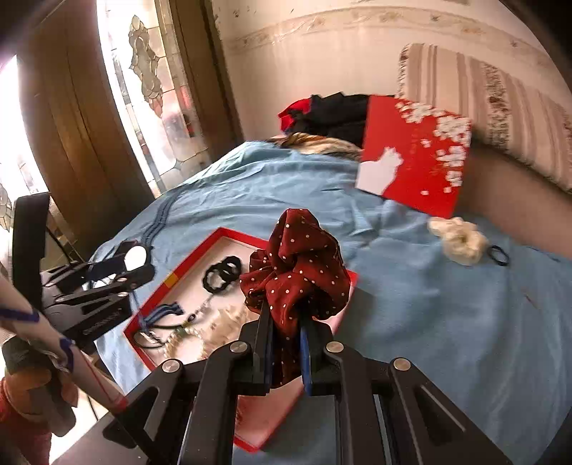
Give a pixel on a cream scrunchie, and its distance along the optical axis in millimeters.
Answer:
(459,239), 298 millimeters

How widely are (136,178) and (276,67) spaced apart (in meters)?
0.801

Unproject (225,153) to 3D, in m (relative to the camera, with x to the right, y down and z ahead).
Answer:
(-0.313, -0.511, 1.097)

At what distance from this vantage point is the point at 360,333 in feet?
0.836

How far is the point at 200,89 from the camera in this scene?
0.815 metres

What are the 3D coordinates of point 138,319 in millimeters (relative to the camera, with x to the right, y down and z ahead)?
(-230, 115, 281)

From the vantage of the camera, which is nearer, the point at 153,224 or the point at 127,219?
the point at 153,224

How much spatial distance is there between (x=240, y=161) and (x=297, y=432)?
2.262 feet

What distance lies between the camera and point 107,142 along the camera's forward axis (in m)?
0.597

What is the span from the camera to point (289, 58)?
0.694m

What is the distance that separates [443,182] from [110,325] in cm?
54.5

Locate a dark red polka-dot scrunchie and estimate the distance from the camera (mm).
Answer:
[296, 264], 111 mm

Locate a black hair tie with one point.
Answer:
[498,255]

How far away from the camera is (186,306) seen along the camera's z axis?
12.30 inches

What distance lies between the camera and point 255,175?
0.599 meters

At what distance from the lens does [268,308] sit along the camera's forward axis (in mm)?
106

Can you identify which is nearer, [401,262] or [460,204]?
[401,262]

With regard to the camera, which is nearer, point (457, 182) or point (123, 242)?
point (457, 182)

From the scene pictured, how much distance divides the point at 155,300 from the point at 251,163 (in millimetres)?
487

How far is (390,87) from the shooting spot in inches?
22.26
